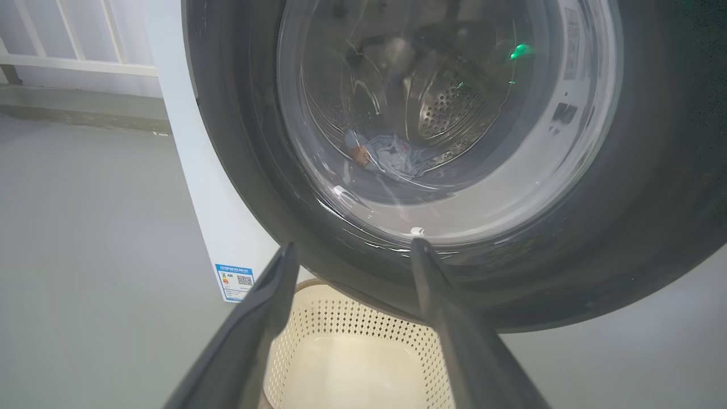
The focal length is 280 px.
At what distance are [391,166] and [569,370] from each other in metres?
0.505

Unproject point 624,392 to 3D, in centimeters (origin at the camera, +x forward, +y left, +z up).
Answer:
(46.5, -46.4, -34.8)

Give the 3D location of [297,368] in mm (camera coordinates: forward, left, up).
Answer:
(457, 110, -286)

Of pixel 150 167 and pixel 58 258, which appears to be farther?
pixel 150 167

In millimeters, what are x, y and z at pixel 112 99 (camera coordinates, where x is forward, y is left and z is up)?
(916, 862, 336)

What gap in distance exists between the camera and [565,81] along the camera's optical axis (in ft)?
0.998

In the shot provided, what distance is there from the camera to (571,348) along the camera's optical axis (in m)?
0.534

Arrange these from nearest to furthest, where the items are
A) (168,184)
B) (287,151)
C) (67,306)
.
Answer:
1. (287,151)
2. (67,306)
3. (168,184)

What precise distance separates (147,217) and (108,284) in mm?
183

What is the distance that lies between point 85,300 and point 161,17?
533 mm

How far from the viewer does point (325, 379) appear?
0.454 m

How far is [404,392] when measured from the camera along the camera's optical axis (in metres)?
0.452

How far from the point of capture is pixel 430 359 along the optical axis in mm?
470

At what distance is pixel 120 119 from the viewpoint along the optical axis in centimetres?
86.4

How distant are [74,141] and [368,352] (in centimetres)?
105.4

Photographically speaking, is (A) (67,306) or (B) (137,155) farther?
(B) (137,155)

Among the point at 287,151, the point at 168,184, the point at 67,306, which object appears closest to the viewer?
the point at 287,151

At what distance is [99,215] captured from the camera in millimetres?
632

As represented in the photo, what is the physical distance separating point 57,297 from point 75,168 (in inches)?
16.73

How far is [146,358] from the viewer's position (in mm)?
433

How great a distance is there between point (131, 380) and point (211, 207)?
0.986 feet

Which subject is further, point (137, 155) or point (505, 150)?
point (137, 155)

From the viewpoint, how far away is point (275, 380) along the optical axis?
38.2 cm
